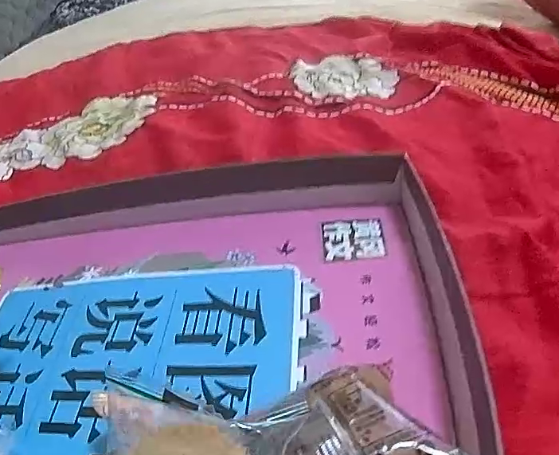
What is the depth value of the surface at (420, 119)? 33.8 centimeters.
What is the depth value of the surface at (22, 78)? 61.7 centimeters.
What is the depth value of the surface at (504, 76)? 37.9 centimeters.
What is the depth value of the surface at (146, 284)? 23.5 centimeters.
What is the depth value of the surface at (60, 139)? 41.1 centimeters.
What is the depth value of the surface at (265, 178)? 26.6 centimeters.
